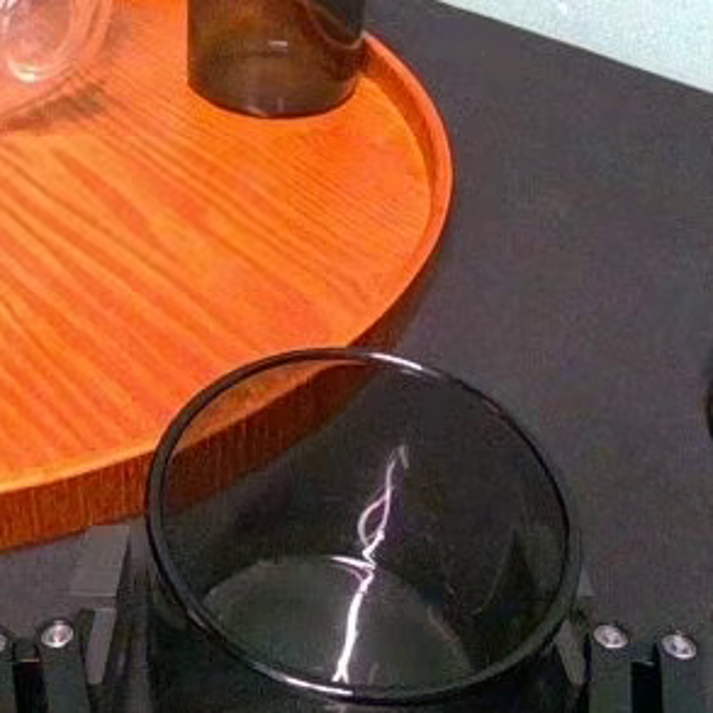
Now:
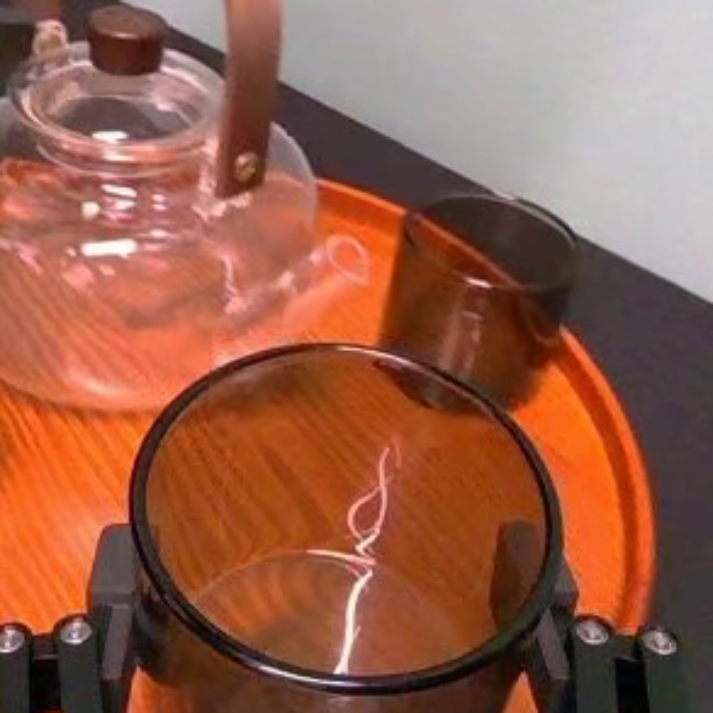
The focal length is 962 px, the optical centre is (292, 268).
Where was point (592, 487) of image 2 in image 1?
[403, 167]
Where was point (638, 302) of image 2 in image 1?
[458, 35]
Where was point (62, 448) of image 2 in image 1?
out of view
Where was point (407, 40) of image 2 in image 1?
out of view
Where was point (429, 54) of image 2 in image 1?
out of view
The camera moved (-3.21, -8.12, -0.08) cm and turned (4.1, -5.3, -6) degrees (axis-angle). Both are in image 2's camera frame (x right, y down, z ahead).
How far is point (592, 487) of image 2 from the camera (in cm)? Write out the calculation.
Match in image 1: (403, 167)
Lens distortion: small
With the camera's turn undone = (403, 167) rotated by (-4.1, 5.3, 6) degrees = (500, 252)
Shift in y = 252 - 487 = -235 px
Pixels from centre = 252 - 268 = -16 px
Depth = (focal length * move down - pixels from centre * move ahead) / shift = (962 * (-8.12) - (-16) * (-0.08)) / (-235) = (-7811.44 - 1.28) / (-235) = -7812.72 / (-235) = 33.2 cm
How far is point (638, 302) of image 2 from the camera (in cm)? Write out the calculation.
Match in image 1: (458, 35)
Lens distortion: small
With the camera's turn undone = (458, 35) rotated by (-4.1, 5.3, 6) degrees = (568, 126)
Shift in y = 126 - 302 = -176 px
Pixels from centre = 126 - 268 = -142 px
Depth = (focal length * move down - pixels from centre * move ahead) / shift = (962 * (-8.12) - (-142) * (-0.08)) / (-176) = (-7811.44 - 11.36) / (-176) = -7822.8 / (-176) = 44.4 cm
